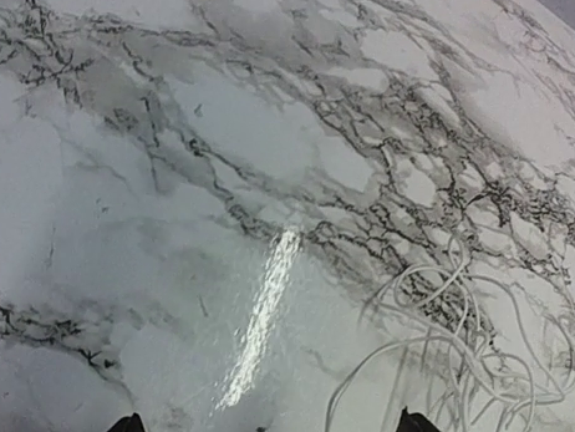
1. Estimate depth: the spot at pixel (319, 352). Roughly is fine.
17 centimetres
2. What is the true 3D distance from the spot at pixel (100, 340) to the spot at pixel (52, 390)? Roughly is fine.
3 centimetres
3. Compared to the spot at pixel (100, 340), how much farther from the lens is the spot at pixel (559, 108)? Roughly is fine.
16 centimetres
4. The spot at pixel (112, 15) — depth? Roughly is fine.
20 centimetres
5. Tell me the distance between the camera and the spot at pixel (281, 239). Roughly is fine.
18 centimetres
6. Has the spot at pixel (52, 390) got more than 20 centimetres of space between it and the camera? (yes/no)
No
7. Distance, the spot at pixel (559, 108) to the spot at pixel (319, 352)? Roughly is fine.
31 centimetres
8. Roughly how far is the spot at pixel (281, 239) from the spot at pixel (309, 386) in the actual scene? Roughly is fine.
6 centimetres
